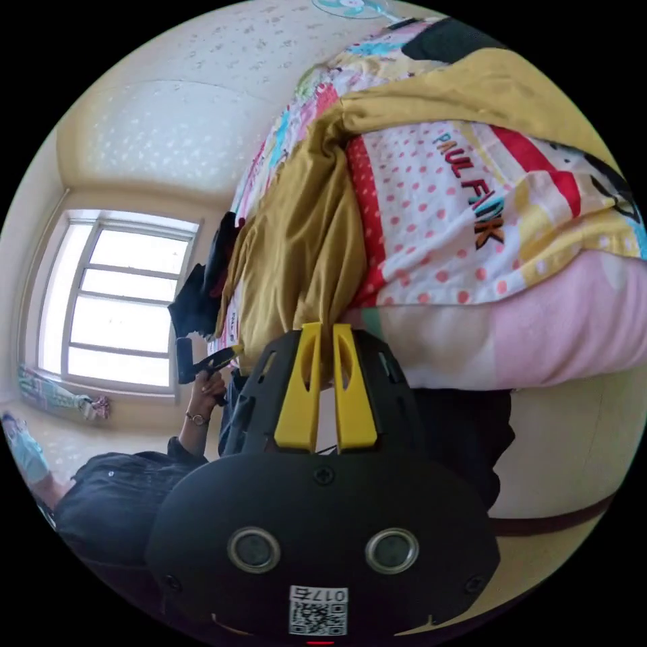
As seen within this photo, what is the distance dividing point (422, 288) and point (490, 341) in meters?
0.062

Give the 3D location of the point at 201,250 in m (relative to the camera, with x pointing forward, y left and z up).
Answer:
(1.672, 1.332, 0.847)

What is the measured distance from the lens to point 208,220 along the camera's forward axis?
167.3cm

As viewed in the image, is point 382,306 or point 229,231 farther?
point 229,231

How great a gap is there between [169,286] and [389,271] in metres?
2.276

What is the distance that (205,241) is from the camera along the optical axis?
1691mm

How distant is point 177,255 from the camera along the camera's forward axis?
65.05 inches

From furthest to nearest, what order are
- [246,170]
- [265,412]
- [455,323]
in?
[246,170] → [455,323] → [265,412]

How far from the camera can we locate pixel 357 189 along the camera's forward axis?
0.651ft

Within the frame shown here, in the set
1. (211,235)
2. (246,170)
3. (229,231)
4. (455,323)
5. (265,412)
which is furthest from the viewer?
(211,235)

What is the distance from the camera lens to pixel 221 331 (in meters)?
0.747

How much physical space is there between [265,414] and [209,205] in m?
2.505

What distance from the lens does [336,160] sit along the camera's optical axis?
20.4cm

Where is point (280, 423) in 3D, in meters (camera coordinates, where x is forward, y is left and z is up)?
(0.064, 0.017, -0.035)

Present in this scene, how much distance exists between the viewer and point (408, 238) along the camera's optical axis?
0.140m

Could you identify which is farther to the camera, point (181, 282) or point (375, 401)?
point (181, 282)

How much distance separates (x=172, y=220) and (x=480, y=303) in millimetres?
2500

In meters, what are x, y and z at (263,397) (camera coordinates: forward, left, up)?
(0.073, 0.026, -0.028)

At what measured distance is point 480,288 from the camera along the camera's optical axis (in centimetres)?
9.7

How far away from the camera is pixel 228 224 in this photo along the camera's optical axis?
2.295 ft

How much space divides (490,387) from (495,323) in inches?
2.01

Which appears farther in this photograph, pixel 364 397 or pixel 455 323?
pixel 455 323
